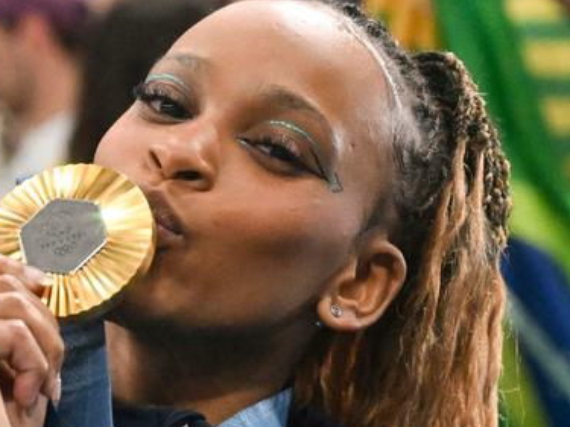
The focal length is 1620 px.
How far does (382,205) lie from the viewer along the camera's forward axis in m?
1.59

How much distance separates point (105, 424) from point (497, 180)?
0.57m

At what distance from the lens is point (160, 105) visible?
4.89 ft

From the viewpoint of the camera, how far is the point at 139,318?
4.61ft

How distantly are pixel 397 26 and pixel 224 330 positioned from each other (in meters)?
1.64

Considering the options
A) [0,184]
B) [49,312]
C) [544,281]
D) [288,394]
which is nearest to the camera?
[49,312]

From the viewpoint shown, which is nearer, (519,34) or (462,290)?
(462,290)

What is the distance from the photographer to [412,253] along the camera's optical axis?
1.65 meters

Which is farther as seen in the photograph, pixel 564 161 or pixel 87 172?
pixel 564 161

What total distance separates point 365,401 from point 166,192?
369mm

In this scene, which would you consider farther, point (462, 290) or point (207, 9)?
point (207, 9)

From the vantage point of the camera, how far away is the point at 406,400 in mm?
1617

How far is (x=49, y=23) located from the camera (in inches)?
146

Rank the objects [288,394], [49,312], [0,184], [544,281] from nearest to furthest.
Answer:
[49,312] → [288,394] → [544,281] → [0,184]

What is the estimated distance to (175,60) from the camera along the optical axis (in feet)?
4.92

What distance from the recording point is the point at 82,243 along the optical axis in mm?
1327

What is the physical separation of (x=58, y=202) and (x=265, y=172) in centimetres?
20

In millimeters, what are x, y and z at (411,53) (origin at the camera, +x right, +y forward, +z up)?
(132, 1719, 168)

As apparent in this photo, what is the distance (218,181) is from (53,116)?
7.24 feet

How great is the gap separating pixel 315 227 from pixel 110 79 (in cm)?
141

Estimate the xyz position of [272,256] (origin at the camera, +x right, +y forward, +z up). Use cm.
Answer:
(-1, 144, -4)

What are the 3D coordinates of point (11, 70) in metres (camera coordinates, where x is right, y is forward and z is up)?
(-0.62, 3.65, 0.32)

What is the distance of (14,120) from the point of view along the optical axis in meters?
3.74
